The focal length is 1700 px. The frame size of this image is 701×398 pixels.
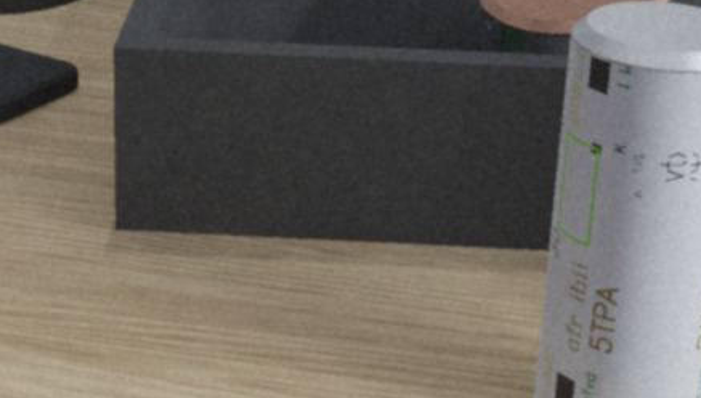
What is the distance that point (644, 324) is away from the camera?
0.503m

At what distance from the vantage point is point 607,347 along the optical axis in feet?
1.669

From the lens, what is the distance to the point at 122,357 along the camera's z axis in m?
0.572

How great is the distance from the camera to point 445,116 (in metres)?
0.639

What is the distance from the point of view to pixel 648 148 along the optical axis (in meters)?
0.481

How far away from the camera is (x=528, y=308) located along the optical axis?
0.618 meters

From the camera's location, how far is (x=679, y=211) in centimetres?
48.8

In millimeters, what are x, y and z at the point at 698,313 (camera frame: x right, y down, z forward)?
(103, 34, 507)

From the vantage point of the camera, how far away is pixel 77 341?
581 millimetres

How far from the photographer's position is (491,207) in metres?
0.654
